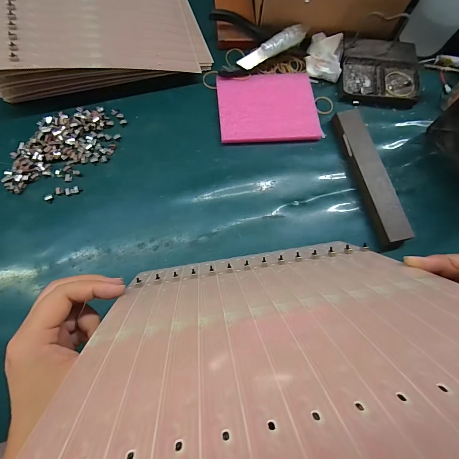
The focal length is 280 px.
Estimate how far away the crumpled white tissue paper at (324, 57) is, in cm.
41.2
